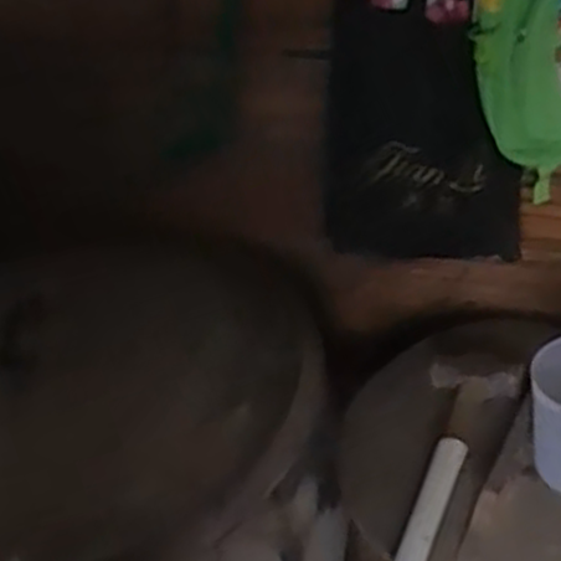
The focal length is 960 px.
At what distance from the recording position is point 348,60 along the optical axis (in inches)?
41.19

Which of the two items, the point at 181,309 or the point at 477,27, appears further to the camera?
the point at 181,309

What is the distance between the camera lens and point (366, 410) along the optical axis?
3.833 ft

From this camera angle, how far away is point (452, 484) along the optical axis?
1040 mm

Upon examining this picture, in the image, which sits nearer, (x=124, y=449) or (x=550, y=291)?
(x=124, y=449)

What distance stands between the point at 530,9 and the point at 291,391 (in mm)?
469

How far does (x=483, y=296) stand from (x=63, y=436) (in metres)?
0.581

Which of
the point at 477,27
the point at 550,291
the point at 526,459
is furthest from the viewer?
the point at 550,291

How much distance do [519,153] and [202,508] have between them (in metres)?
0.516

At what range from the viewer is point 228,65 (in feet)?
3.807

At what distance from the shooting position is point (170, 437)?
1.059 metres

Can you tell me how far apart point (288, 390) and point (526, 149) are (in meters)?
0.371

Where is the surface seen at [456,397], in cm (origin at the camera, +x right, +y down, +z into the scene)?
(21.1, 14.1, 113.2)

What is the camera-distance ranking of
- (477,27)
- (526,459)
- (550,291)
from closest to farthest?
(477,27), (526,459), (550,291)

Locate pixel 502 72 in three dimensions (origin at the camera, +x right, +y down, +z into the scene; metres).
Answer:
(0.227, -0.212, 0.985)

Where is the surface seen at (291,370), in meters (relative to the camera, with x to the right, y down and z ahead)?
(0.012, 0.102, 1.071)

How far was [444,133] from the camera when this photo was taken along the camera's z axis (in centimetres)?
104.1

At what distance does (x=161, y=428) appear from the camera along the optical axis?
1.063 metres

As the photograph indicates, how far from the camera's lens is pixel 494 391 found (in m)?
1.124

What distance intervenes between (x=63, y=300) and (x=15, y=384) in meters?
0.109

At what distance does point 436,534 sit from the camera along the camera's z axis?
99.9cm

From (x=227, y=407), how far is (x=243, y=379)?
37 millimetres
